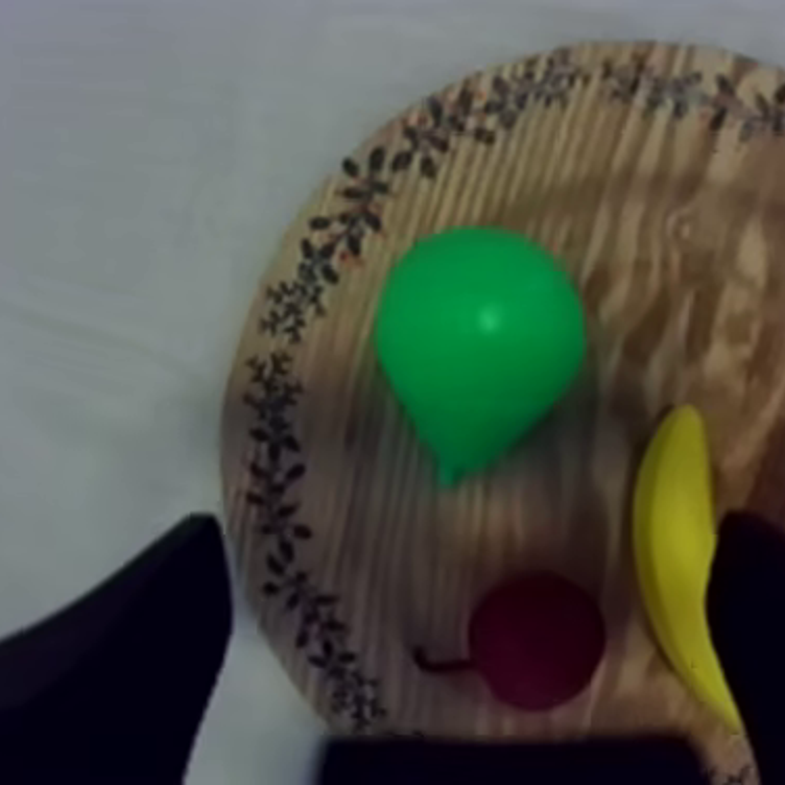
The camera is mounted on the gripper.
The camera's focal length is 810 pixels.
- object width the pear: 67 millimetres
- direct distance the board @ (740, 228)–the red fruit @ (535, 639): 171 millimetres
